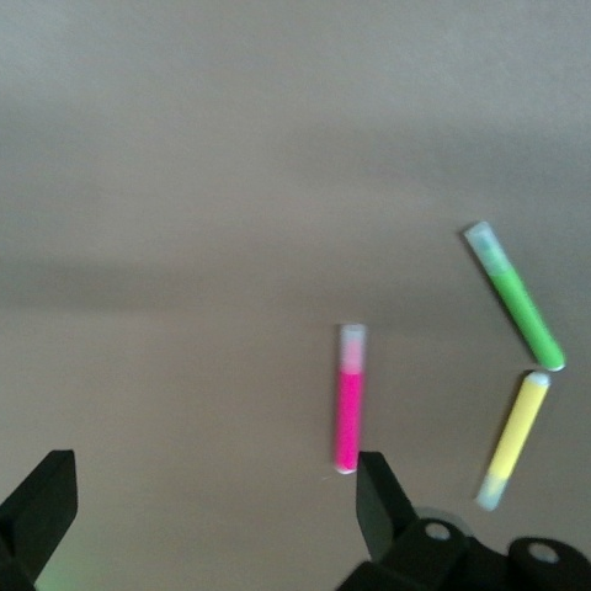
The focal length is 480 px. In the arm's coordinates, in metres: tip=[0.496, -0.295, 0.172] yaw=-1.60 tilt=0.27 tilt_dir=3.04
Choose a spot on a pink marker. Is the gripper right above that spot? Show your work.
Pink marker: pixel (349, 399)
Where the gripper would land: (236, 297)
Error right in the picture ≈ 0.084 m
Error up in the picture ≈ -0.084 m
Picture right, in the arm's axes = (cos(yaw), sin(yaw)) = (cos(-1.60), sin(-1.60)) = (-0.029, -1.000)
Picture up, in the arm's axes = (-sin(yaw), cos(yaw)) = (1.000, -0.029)
Move = error right × picture right + error up × picture up = 0.084 × (-0.029, -1.000) + (-0.084) × (1.000, -0.029) = (-0.086, -0.082) m
New position = tip + move = (0.496, -0.295) + (-0.086, -0.082) = (0.410, -0.377) m
Distance to move = √((-0.086)² + (-0.082)²) = 0.119 m
Lined up (within 0.02 m)? 0.119 ≥ 0.02, so no
